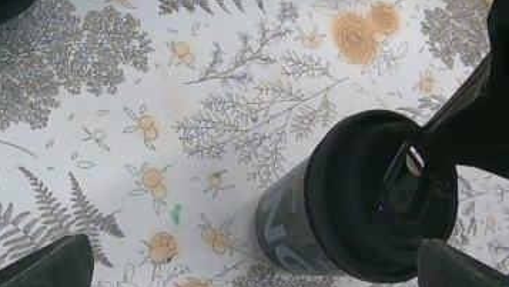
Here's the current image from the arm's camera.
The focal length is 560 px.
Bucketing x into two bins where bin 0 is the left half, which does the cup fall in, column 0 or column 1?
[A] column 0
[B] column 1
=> B
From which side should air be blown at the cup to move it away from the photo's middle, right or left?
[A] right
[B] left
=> B
